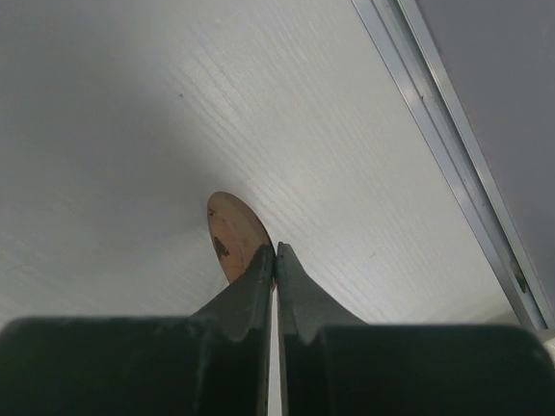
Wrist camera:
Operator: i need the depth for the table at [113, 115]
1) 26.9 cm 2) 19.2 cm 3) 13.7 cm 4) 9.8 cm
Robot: 3)
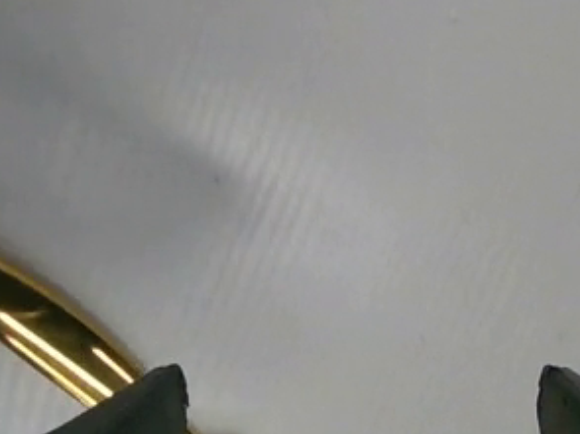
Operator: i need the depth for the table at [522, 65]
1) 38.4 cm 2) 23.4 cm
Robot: 2)
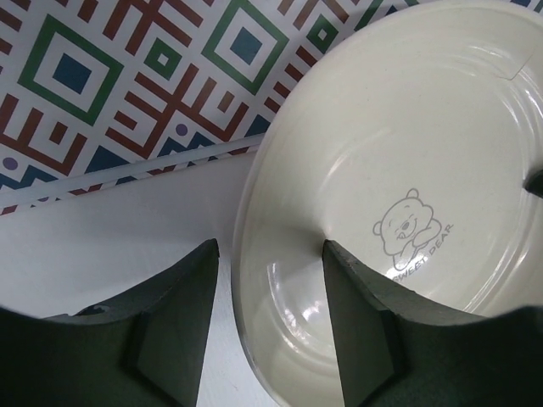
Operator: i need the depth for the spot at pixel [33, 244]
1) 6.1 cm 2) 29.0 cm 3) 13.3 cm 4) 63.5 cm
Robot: 3)
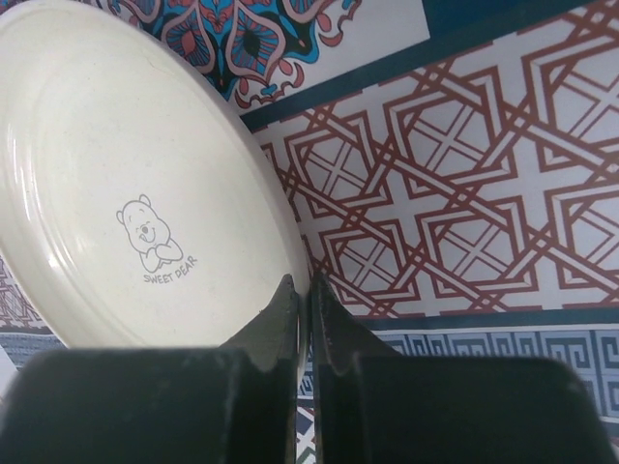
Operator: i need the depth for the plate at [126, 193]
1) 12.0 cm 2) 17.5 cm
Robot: 2)
